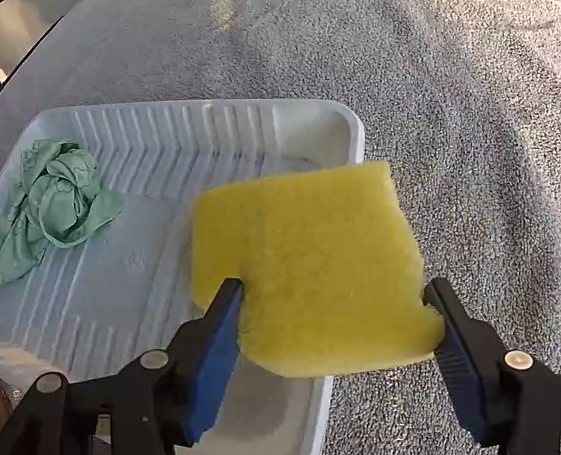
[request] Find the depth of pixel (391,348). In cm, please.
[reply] Around 9.6 centimeters
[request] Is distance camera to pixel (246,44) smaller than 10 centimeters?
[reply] No
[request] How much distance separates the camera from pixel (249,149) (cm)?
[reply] Around 23.4 centimeters
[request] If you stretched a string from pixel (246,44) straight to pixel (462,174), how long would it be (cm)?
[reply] Around 20.3 centimeters
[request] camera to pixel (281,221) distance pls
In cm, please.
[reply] Around 12.4 centimeters
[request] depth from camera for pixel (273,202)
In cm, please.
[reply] Around 12.9 centimeters
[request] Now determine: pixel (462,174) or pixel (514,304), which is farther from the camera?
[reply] Pixel (462,174)
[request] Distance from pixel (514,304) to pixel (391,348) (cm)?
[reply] Around 10.8 centimeters
